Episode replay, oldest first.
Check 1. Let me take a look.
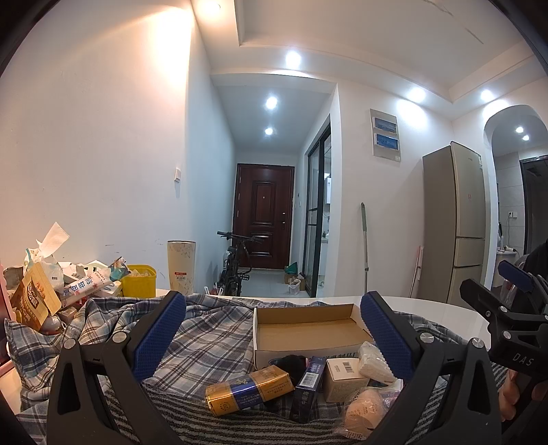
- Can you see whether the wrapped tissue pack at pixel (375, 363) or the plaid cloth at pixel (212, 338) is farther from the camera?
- The plaid cloth.
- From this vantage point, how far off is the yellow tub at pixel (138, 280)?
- 42.3 cm.
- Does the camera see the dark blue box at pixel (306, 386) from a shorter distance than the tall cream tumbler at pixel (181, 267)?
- Yep.
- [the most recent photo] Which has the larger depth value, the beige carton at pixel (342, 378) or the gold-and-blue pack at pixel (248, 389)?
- The beige carton.
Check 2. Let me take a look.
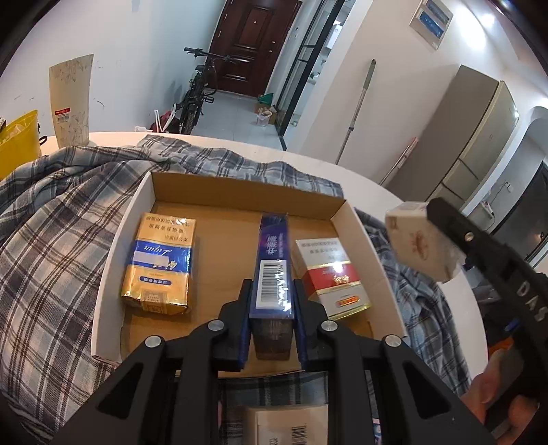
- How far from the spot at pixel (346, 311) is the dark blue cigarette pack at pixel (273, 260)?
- 10.0 cm.
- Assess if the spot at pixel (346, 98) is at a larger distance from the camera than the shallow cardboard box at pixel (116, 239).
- Yep.
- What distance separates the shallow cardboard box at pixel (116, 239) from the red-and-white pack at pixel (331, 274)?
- 18.6 cm.
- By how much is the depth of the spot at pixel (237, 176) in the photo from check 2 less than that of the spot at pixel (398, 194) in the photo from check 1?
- 138.1 cm.
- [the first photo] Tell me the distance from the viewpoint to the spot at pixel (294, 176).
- 433.4 cm.
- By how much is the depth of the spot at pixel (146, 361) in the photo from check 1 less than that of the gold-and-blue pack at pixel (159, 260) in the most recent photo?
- 8.5 cm.
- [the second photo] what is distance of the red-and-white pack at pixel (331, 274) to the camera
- 19.1 cm.
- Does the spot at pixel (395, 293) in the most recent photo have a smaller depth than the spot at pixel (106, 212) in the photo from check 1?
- Yep.
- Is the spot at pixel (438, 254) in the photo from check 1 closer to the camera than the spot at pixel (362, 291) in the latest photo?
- Nope.
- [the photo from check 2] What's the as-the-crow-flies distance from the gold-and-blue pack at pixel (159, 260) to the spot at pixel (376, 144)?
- 171.2 cm.
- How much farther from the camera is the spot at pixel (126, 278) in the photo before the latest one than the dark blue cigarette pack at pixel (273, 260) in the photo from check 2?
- 29.4 cm.
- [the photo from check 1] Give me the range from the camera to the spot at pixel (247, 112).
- 252.9 cm.
